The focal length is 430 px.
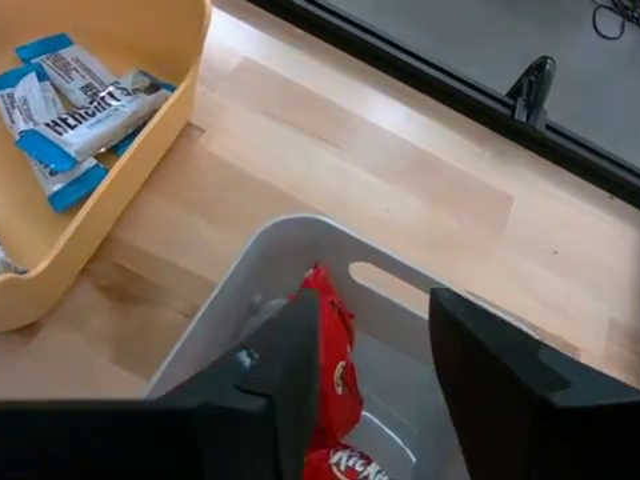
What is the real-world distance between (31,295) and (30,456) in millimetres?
174

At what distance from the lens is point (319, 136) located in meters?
0.30

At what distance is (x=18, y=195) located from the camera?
241 millimetres

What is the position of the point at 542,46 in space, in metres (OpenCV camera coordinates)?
(0.935, -0.816, 1.764)

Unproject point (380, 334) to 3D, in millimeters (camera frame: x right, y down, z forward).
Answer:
(32, 49, 228)

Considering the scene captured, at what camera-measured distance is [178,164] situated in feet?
0.89

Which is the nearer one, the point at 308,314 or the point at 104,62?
the point at 308,314

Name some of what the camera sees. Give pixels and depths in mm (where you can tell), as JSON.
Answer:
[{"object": "grey basket", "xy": [270, 256], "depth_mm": 186}, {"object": "red candy bar", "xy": [326, 367]}]

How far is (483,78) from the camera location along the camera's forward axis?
5.297ft

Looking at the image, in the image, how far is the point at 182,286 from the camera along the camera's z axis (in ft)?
0.79

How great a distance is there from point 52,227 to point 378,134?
21.0cm

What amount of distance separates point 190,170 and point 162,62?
71 mm

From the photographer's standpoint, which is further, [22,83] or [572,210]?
[572,210]

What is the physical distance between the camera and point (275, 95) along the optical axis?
0.31 m

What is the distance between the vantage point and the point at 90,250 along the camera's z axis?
0.22m

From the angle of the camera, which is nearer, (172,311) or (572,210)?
(172,311)

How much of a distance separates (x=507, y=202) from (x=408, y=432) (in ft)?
0.58

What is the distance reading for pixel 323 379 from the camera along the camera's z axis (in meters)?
0.18
